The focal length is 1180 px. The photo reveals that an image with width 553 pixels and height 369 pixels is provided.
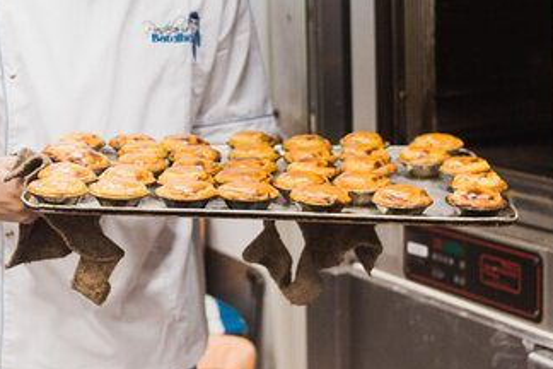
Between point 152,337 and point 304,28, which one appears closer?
point 152,337

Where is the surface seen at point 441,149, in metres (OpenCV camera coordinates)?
(0.25, -0.05, 1.83)

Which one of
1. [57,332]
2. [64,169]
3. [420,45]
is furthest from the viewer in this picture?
[420,45]

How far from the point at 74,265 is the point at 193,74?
1.28ft

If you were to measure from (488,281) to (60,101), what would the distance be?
79cm

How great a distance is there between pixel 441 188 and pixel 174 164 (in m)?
0.38

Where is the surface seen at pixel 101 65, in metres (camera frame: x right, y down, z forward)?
(-0.28, -0.19, 1.86)

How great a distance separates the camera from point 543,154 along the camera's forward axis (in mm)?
2325

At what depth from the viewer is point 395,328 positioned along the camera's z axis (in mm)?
2282

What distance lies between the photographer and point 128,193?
152 cm

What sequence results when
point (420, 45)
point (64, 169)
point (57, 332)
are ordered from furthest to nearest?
point (420, 45), point (57, 332), point (64, 169)

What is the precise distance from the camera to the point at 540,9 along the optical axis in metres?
2.45

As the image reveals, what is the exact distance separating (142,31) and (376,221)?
589 mm

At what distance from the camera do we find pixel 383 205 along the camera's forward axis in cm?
156

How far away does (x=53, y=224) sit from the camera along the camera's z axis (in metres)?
1.57

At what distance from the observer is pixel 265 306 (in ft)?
10.7

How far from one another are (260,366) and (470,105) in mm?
1195

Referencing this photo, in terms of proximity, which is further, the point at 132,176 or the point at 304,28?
the point at 304,28

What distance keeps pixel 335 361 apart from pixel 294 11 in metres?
0.78

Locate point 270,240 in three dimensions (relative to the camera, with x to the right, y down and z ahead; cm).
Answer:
(-1, 8, 178)

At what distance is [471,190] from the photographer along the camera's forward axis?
158 centimetres

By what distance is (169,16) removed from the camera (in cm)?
192

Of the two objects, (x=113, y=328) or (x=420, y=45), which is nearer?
(x=113, y=328)
